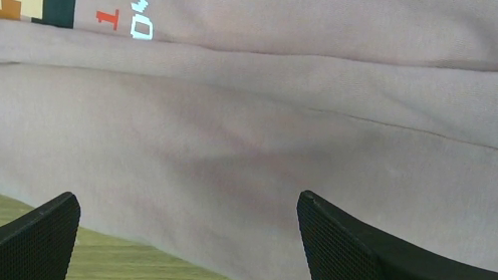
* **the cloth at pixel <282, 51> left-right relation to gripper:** Right
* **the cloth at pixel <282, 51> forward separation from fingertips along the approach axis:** 6.7 centimetres
